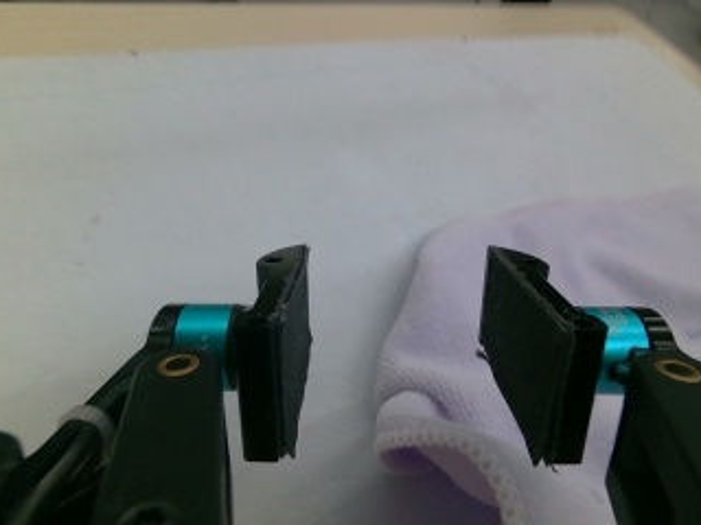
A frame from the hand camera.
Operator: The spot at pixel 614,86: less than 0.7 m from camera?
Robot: Yes.
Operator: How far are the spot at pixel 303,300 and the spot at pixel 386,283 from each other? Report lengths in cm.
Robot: Roughly 8.3 cm.
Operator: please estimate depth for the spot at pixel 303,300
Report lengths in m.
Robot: Looks like 0.095 m.
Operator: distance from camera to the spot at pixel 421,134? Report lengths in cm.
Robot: The camera is 23.4 cm from the spot at pixel 421,134.
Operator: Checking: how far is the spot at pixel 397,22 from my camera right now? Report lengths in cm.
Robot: Depth: 31.1 cm.
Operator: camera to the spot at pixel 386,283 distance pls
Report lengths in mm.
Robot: About 175 mm.
